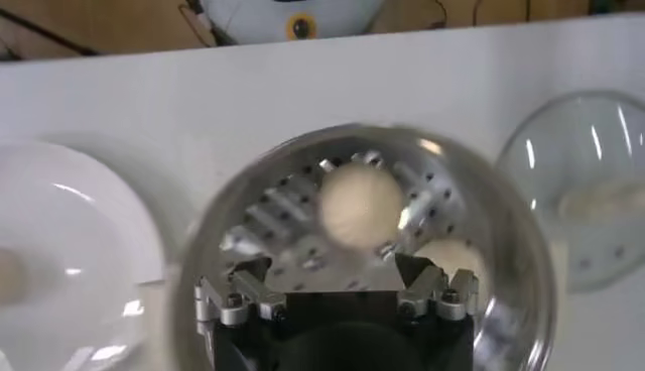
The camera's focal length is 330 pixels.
[request] Work out how far the spot at pixel column 102, row 334 is from the camera's viewpoint.
a: 31.4 cm b: 45.4 cm
[reply] b
[request] Need depth of the tray seen at column 283, row 216 from the camera.
a: 14.4 cm b: 30.7 cm
[reply] b
[request] Please report the distance between the lens and the baozi seen at column 360, row 205.
a: 7.1 cm b: 13.8 cm c: 26.8 cm d: 3.7 cm
[reply] c
[request] Estimate depth: the spot at pixel column 57, row 289.
a: 27.4 cm b: 72.7 cm c: 44.6 cm
[reply] c
[request] Work out how far the spot at pixel column 32, row 166 is from the camera's viewpoint.
a: 60.2 cm b: 41.0 cm c: 27.9 cm d: 88.5 cm
[reply] b
[request] Estimate how far the spot at pixel column 197, row 256 lies from the tray seen at column 283, row 216 in the physical scene.
a: 27.1 cm b: 18.3 cm c: 12.3 cm d: 8.3 cm
[reply] d
[request] What's the camera depth reading for the spot at pixel column 384, row 92?
a: 89.2 cm b: 22.7 cm c: 45.0 cm d: 176.9 cm
[reply] c
